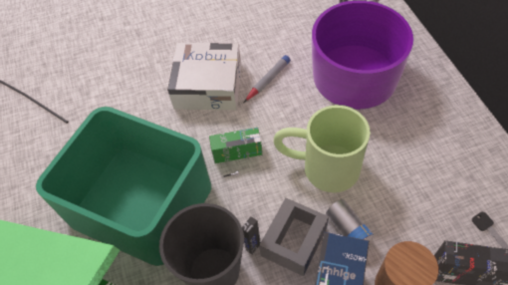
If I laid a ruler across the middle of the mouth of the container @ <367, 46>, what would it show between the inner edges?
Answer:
about 11.2 centimetres
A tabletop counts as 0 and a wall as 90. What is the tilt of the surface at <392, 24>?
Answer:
about 87 degrees
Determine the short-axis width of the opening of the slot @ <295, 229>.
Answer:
about 2.5 centimetres
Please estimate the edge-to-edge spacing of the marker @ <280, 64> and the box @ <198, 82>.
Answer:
about 0.8 centimetres
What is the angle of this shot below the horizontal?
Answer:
about 56 degrees
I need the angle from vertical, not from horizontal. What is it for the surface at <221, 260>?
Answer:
about 90 degrees
